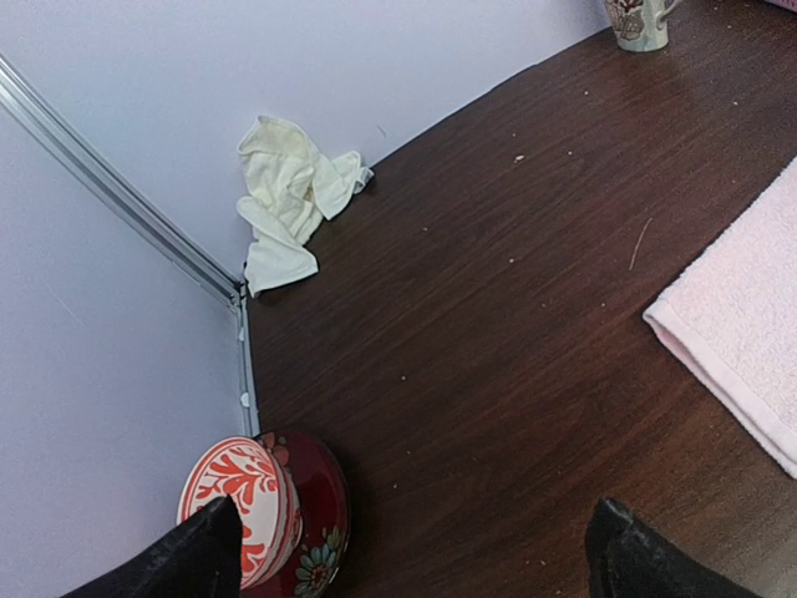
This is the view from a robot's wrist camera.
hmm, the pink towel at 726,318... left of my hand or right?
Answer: right
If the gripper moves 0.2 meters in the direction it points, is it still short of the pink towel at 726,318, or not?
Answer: No
